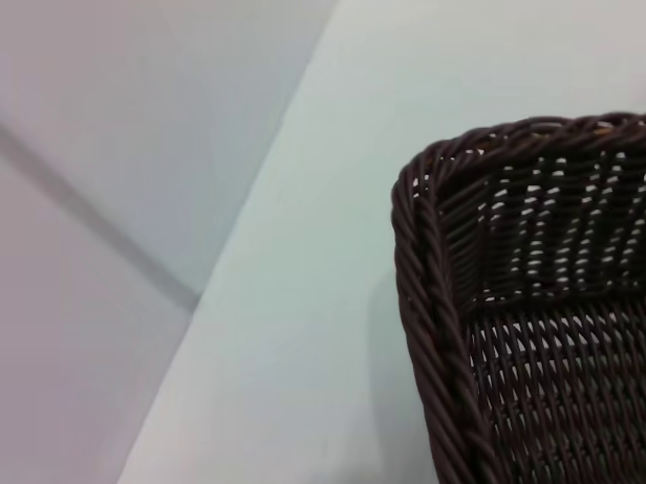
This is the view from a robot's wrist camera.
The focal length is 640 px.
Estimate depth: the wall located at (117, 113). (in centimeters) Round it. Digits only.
34
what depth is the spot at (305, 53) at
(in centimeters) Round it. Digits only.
51
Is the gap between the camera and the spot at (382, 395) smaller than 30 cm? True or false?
false
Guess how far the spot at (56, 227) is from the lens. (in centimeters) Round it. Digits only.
31
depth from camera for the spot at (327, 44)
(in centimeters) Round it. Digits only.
52
